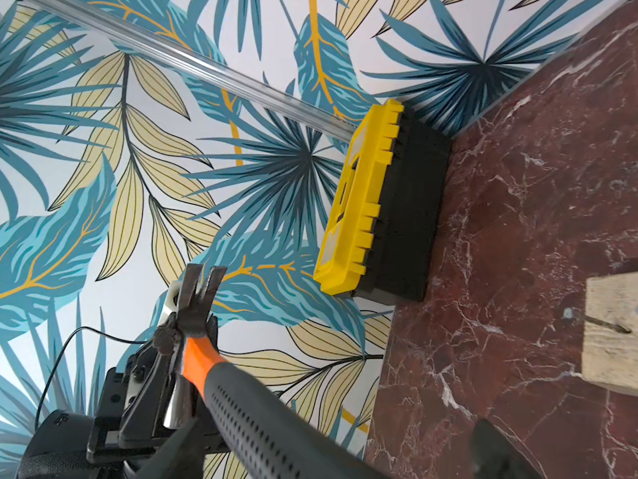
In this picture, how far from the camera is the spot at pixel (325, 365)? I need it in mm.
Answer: 751 mm
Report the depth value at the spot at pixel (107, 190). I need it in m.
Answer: 0.707 m
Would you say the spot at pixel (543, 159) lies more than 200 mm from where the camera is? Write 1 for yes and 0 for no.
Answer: 1
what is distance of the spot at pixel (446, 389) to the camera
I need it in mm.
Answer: 478 mm
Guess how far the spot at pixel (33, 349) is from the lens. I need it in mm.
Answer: 632 mm
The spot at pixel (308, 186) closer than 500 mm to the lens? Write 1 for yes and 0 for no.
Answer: 0
